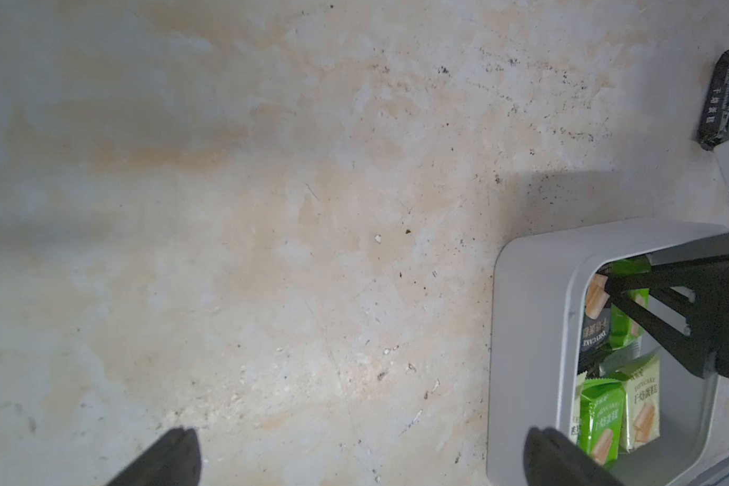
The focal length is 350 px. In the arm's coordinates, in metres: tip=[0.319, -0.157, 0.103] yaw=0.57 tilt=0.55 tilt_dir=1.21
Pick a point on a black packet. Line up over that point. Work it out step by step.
Black packet: at (723, 106)
Going straight down, the gripper lands at: (264, 310)
Offset right in the picture ≈ 0.389 m
Offset up in the picture ≈ 0.114 m
Picture right, in the arm's axes = (cos(yaw), sin(yaw)) = (cos(0.57), sin(0.57)) = (0.842, 0.540)
Picture up, in the arm's axes = (-sin(yaw), cos(yaw)) = (-0.540, 0.842)
Move = offset right × picture right + offset up × picture up = 0.389 × (0.842, 0.540) + 0.114 × (-0.540, 0.842) = (0.266, 0.306) m
Target = tip + move = (0.319, -0.157) + (0.266, 0.306) = (0.585, 0.149) m
Length of the move = √(0.266² + 0.306²) = 0.405 m
Lined up before the move (within 0.02 m)? 0.405 ≥ 0.02, so no
